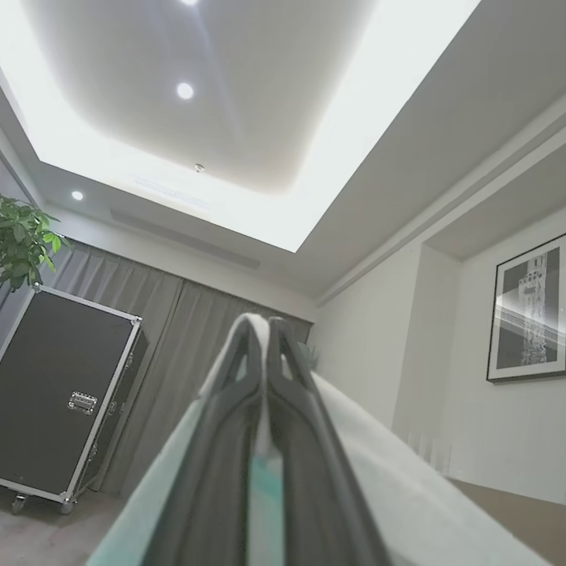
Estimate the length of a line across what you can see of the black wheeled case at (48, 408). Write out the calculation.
Physical span ≈ 118.3 cm
Edge pixels: (11, 490), (97, 303)
Span in the image = sqrt((97 - 11)^2 + (490 - 303)^2) = 206 px
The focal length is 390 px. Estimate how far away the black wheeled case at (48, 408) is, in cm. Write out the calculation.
Depth = focal length * physical span / span in the image = 390 * 118.3 / 206 = 224.0 cm
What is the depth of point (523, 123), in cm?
176.5
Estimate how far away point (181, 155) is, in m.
2.88
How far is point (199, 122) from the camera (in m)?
2.51
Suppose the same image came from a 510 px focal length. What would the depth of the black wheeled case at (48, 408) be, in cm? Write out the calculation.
Depth = focal length * physical span / span in the image = 510 * 118.3 / 206 = 292.9 cm
